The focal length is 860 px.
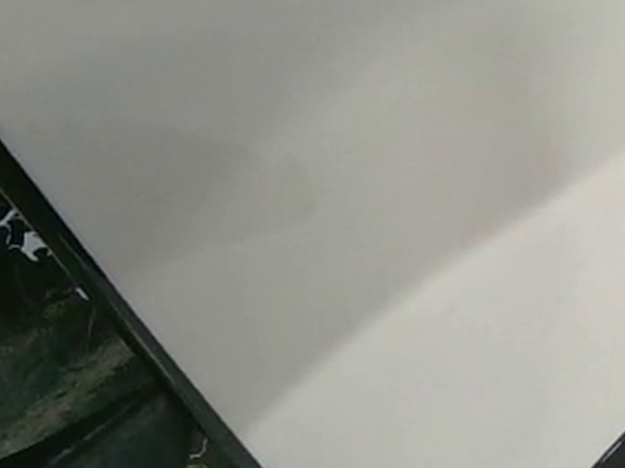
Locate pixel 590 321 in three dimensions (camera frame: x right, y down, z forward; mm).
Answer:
(66, 20, 196)

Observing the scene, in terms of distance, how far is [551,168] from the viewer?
17.7 cm

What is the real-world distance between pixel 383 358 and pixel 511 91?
5.8cm

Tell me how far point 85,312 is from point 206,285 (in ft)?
0.147

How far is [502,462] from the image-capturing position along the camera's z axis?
193mm

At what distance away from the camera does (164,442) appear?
0.136 meters

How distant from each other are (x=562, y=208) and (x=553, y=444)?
0.060 metres

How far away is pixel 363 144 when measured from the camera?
153 millimetres

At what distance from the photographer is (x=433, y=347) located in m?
0.172

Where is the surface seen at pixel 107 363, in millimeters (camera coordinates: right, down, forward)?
(-42, 27, 188)

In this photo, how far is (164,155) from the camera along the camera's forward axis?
0.464 ft

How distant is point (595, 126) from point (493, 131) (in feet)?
0.094

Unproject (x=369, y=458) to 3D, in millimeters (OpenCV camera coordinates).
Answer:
(11, 45, 170)

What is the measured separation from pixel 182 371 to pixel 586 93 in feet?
0.324

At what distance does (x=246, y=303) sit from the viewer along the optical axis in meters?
0.149

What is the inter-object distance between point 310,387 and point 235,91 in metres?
0.054

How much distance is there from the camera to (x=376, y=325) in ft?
0.533

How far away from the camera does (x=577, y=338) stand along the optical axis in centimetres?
19.5
